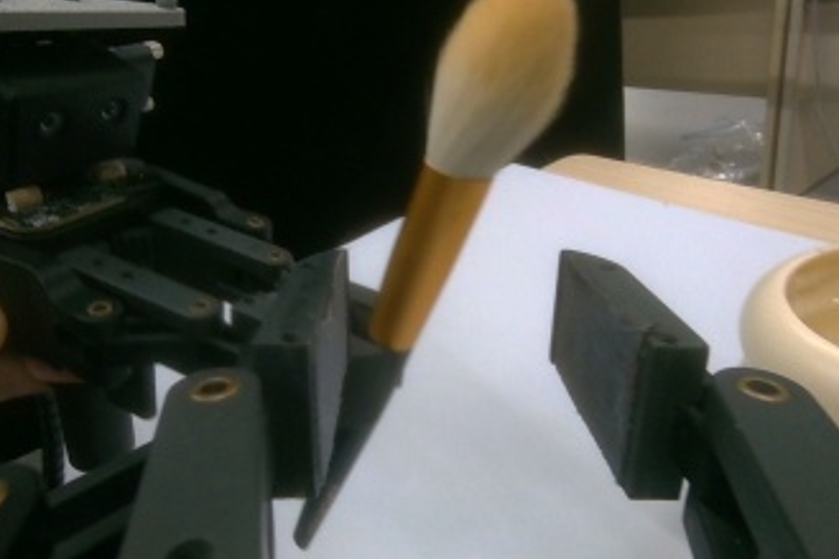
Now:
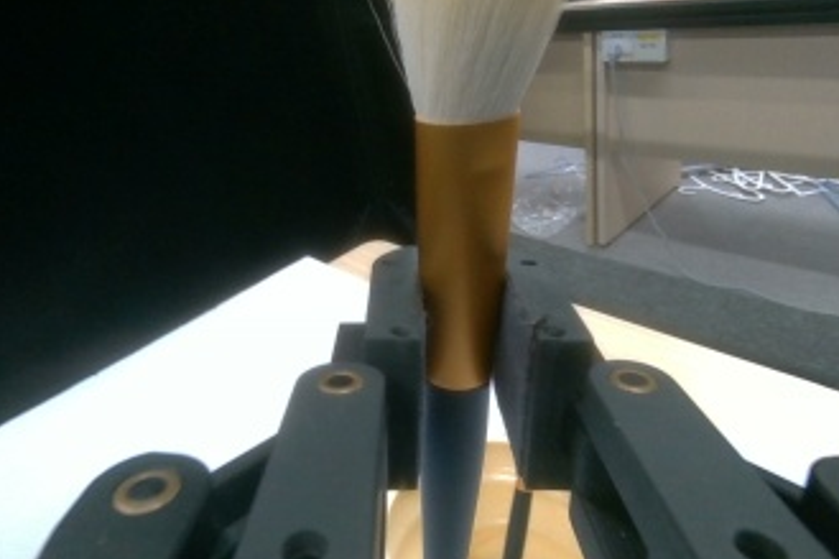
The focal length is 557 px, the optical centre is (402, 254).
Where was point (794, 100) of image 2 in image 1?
out of view
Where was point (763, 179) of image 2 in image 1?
out of view
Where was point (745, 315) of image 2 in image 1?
out of view
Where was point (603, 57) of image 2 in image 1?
out of view
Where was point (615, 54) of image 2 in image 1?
out of view
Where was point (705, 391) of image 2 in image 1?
out of view
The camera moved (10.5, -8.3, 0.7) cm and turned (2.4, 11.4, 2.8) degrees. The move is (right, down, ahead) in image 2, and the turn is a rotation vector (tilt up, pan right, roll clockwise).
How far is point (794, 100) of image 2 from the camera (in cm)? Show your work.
Match in image 1: out of view, so can't triangulate
Depth ≈ 130.0 cm
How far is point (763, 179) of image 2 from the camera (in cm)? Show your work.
Match in image 1: out of view, so can't triangulate
Depth ≈ 205.2 cm
